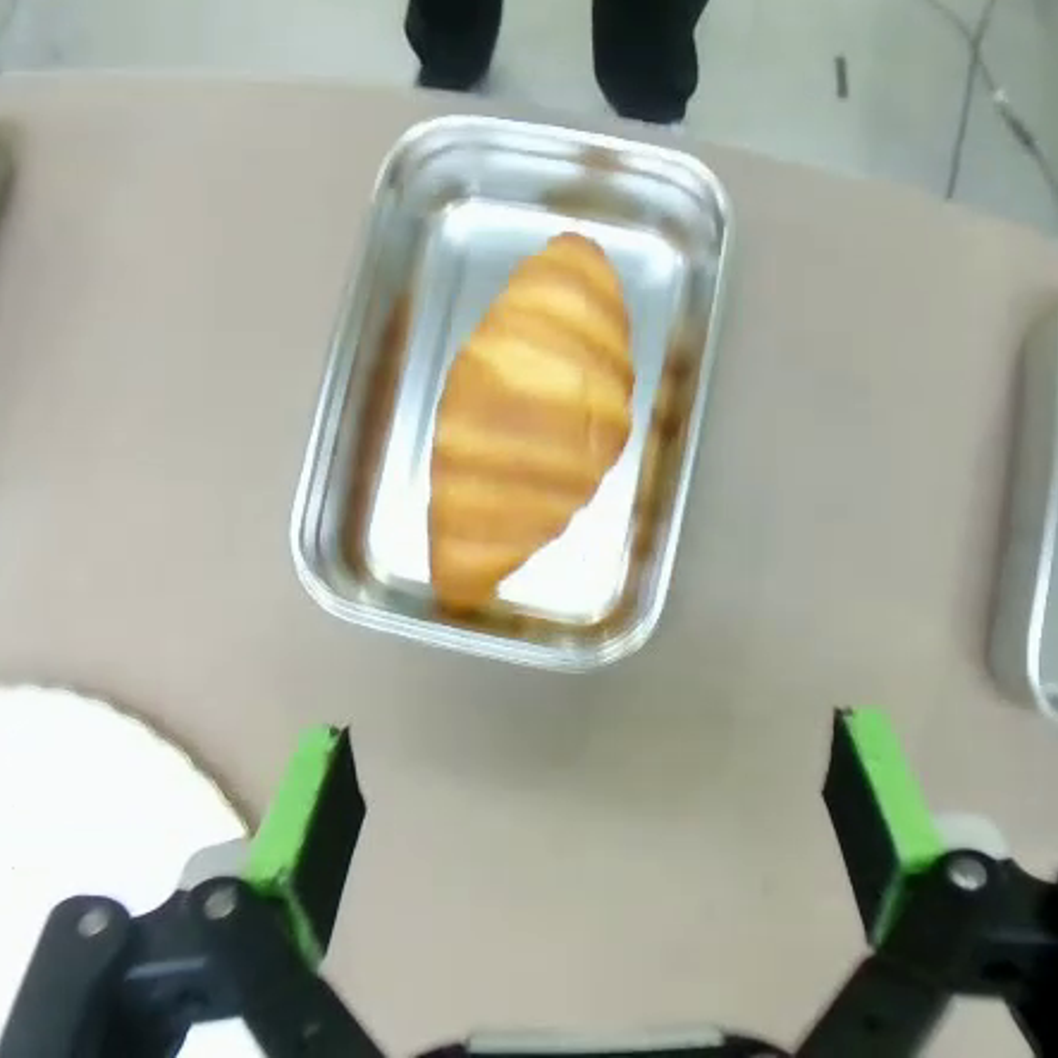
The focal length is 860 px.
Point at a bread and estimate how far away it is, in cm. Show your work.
Location: (533, 414)
Endpoints: (430, 566), (619, 282)
Apparent size = sqrt((619 - 430)**2 + (566 - 282)**2) = 341 px
Actual size ~ 12.6 cm
Distance from the camera = focal length * actual size / apparent size = 860 * 12.6 / 341 = 31.8 cm
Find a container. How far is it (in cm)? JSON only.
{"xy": [476, 192], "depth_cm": 33.1}
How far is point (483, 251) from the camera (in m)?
0.343
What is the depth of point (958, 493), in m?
0.332
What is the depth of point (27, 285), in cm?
34.9
